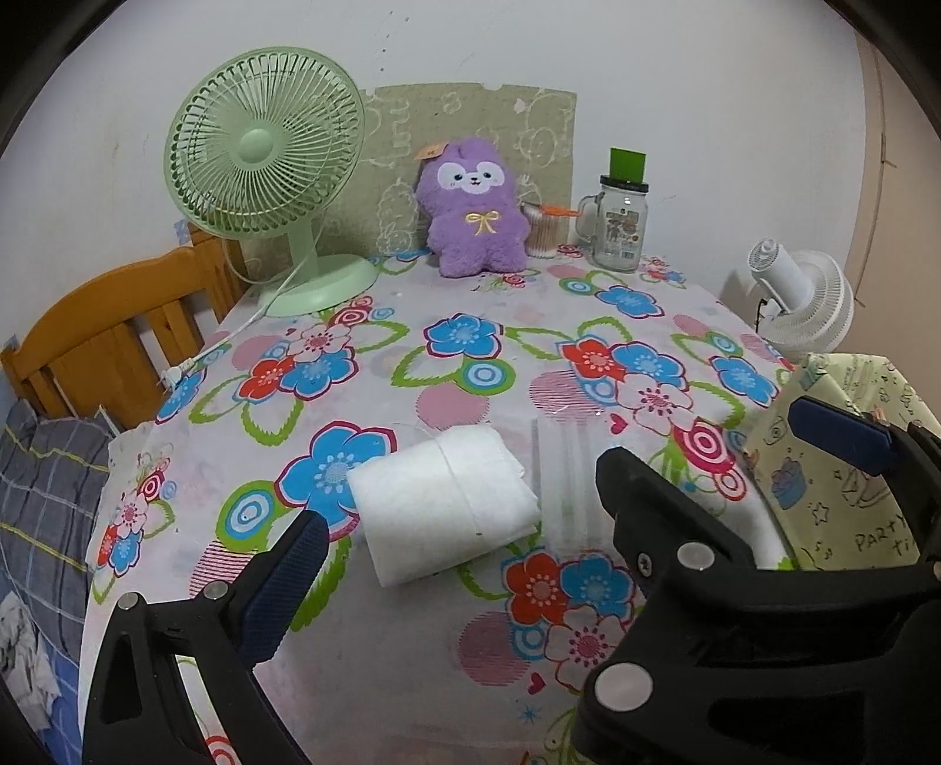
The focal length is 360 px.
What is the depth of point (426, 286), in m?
0.432
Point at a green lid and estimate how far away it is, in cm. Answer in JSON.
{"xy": [627, 166], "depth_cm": 38.5}
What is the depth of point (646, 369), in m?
0.301
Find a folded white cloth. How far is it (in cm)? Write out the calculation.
Location: (444, 500)
Edges: (363, 531), (524, 470)
Span in pixels = sqrt((524 - 363)**2 + (531 - 470)**2) = 172 px
Real span ~ 9.2 cm
Depth = focal length * real span / span in pixels = 360 * 9.2 / 172 = 19.3 cm
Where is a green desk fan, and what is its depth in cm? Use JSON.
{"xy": [264, 134], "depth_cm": 21.6}
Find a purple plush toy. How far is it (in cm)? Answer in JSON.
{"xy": [473, 209], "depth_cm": 41.3}
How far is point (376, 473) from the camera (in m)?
0.190
